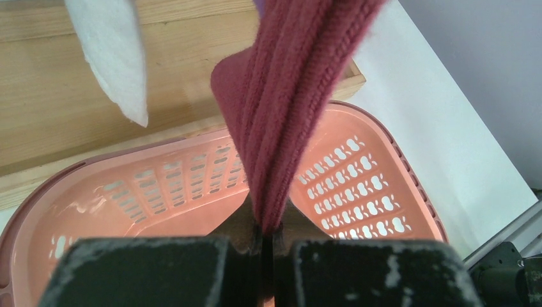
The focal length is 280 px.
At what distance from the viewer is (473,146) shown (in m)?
0.540

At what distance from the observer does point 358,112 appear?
0.259 m

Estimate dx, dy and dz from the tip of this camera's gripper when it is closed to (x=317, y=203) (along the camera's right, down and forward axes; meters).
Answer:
(0.062, 0.047, 0.218)

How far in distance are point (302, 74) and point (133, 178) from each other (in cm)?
19.3

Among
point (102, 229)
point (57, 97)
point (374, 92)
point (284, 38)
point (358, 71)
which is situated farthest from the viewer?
point (374, 92)

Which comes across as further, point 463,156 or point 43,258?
point 463,156

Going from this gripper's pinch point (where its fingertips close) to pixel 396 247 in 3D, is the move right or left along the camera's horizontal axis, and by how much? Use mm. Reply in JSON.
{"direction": "right", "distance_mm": 17}

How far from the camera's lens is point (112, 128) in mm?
357

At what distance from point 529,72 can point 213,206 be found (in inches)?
25.51

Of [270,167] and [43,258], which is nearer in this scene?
[270,167]

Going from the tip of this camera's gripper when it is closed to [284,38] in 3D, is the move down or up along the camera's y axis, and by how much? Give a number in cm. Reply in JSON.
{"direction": "up", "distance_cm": 4.7}

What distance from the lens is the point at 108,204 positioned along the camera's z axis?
225 millimetres

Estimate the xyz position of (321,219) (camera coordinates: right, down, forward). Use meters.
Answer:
(0.066, 0.088, 0.369)

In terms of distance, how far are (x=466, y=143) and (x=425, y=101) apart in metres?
0.114

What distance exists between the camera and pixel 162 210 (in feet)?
1.033

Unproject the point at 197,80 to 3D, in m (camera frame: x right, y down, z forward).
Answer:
(-0.114, -0.113, 0.417)

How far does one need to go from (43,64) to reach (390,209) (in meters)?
0.462

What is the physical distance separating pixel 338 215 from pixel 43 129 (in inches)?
14.81

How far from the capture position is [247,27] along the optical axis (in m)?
0.482

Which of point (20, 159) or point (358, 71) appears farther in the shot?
point (358, 71)

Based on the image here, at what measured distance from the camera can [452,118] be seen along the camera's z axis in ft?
1.816

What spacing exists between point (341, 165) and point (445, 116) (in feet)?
1.231

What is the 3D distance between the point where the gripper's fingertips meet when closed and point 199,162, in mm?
112

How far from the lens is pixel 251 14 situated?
49.6 centimetres

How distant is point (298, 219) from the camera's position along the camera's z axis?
9.2cm

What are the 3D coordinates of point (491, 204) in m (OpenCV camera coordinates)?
(0.401, 0.091, 0.496)

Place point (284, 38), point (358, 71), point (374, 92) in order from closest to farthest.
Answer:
point (284, 38)
point (358, 71)
point (374, 92)
